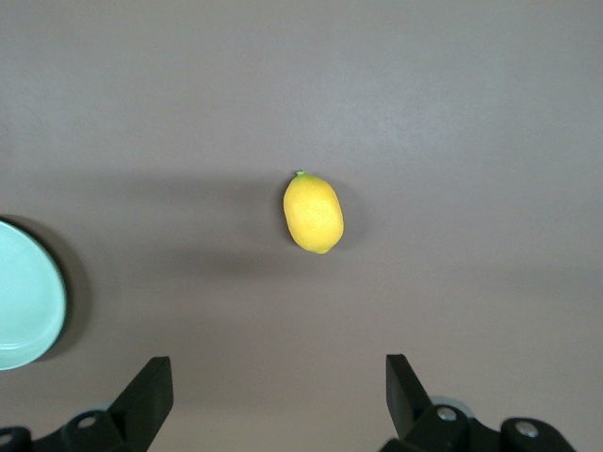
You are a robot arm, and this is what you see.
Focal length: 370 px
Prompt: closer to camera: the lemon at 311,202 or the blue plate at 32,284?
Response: the lemon

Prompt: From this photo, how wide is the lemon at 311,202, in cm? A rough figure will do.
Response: 6 centimetres

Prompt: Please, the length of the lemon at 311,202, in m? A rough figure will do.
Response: 0.09 metres

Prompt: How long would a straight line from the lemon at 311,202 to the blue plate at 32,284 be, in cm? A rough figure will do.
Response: 36 centimetres

